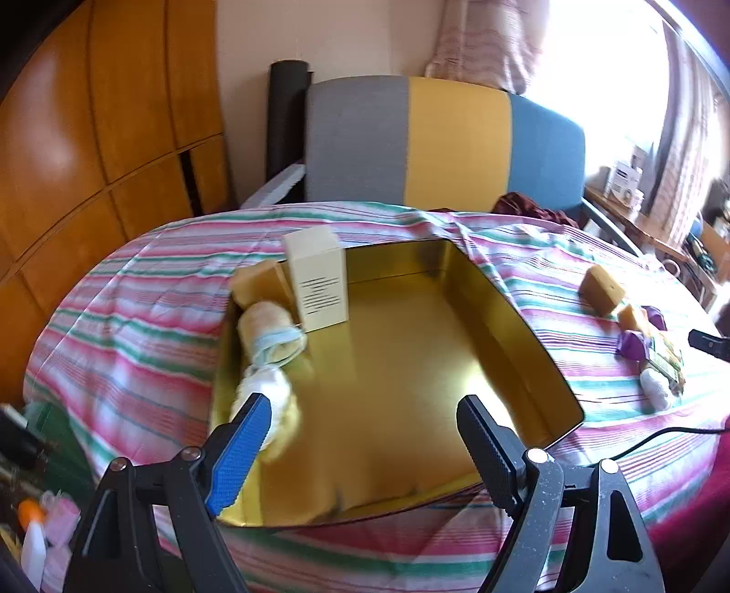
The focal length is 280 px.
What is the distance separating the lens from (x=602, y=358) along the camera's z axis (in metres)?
0.264

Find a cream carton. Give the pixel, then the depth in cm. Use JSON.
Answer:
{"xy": [317, 278], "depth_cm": 26.5}

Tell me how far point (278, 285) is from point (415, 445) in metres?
0.212

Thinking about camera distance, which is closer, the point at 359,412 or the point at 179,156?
the point at 359,412

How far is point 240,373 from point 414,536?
211 mm

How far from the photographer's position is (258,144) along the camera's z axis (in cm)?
110.3

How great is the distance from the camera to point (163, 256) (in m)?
0.460

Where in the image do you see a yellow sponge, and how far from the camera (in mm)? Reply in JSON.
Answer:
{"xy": [253, 283], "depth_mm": 285}

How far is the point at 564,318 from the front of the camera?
0.315m

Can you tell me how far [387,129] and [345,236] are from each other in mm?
651

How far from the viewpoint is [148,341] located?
0.971 feet

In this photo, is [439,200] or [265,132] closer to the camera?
[439,200]

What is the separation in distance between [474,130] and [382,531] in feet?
3.579

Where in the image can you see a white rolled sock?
[269, 387]

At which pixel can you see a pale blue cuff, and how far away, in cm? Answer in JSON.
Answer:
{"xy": [271, 337], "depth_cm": 24.9}

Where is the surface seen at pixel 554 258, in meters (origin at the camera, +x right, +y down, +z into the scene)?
(0.354, -0.112, 0.422)

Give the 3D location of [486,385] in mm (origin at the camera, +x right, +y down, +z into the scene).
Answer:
(120, 65, 249)

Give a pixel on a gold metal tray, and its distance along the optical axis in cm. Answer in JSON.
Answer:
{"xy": [511, 319], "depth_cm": 25.4}

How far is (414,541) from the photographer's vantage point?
15.2 centimetres

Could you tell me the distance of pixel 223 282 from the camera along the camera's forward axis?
38.1 cm

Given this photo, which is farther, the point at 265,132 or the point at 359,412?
the point at 265,132

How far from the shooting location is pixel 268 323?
0.259m
